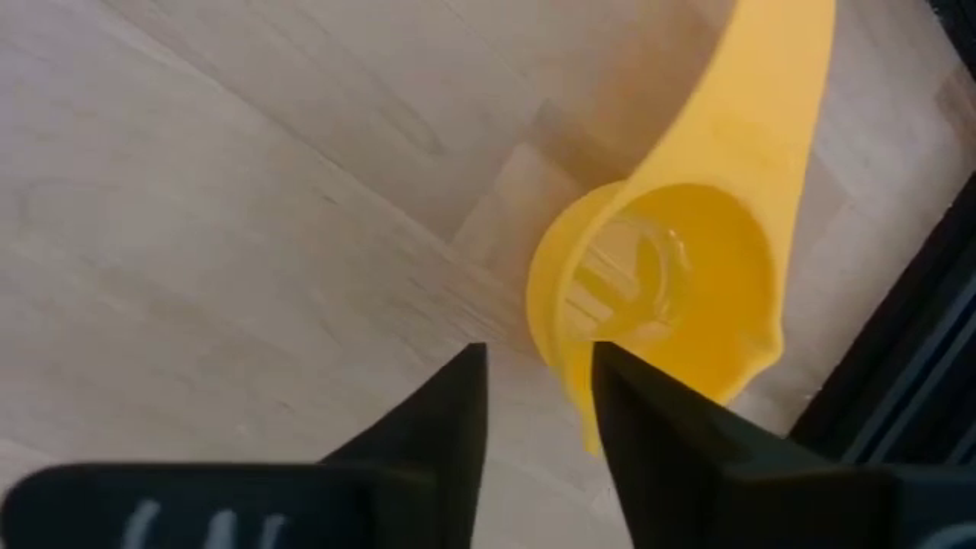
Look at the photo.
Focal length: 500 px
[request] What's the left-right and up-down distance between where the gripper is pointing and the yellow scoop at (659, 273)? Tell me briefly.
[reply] Roughly 0.033 m to the right and 0.012 m up.
